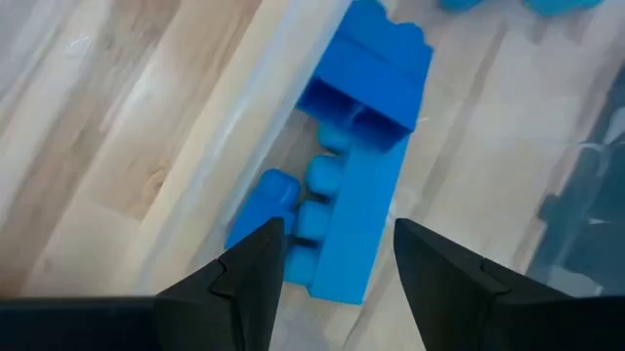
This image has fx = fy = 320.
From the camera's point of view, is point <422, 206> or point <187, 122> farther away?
point <422, 206>
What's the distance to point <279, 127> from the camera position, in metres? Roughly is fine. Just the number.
0.23
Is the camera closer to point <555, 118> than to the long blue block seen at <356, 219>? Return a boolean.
false
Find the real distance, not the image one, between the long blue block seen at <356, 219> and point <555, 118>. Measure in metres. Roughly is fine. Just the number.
0.23
